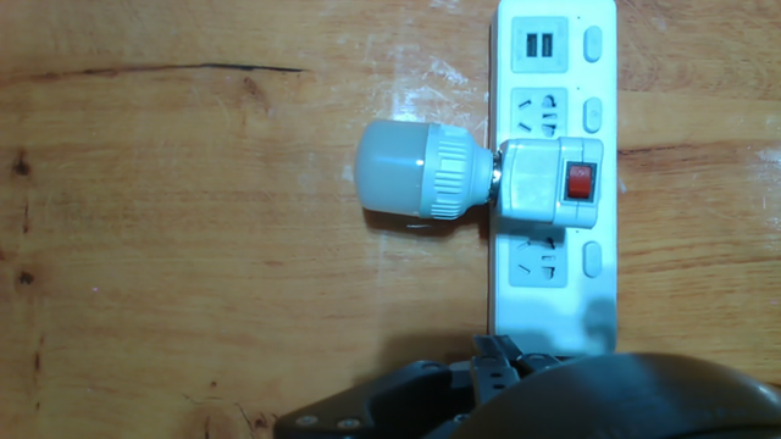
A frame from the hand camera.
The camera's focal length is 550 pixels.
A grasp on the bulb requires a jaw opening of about 46 mm.
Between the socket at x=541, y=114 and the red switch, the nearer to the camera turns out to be the red switch.
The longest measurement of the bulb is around 69 mm.
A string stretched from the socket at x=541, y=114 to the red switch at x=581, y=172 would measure 78 mm.
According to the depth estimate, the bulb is 267 mm from the camera.
